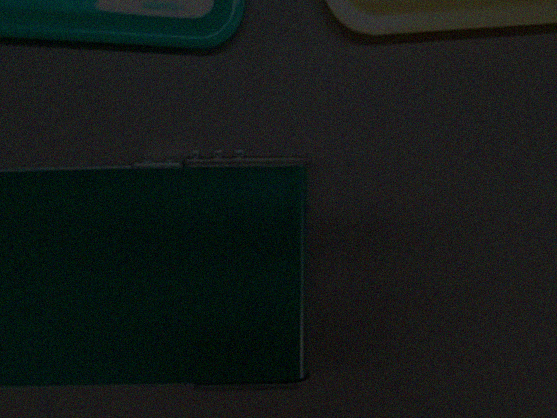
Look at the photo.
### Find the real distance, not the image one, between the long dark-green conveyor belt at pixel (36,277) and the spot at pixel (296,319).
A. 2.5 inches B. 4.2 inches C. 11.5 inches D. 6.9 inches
D.

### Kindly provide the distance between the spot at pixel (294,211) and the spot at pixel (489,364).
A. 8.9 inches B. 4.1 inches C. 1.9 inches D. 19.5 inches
A.

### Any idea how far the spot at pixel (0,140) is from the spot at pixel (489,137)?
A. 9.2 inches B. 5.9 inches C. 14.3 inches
C.

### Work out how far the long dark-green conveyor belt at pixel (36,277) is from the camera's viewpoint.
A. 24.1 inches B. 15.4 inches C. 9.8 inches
B.

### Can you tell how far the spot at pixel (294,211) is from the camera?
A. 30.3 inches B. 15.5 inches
B.

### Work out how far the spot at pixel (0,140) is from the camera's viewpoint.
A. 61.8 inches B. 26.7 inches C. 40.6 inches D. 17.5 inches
D.

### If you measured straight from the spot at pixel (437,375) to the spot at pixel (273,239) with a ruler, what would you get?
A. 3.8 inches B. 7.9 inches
B.

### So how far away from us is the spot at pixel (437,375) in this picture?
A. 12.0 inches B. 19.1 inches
B.

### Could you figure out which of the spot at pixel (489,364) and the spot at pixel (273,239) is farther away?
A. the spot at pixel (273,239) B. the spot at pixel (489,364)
B.

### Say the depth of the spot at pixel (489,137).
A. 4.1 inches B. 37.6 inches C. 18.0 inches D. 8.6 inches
C.

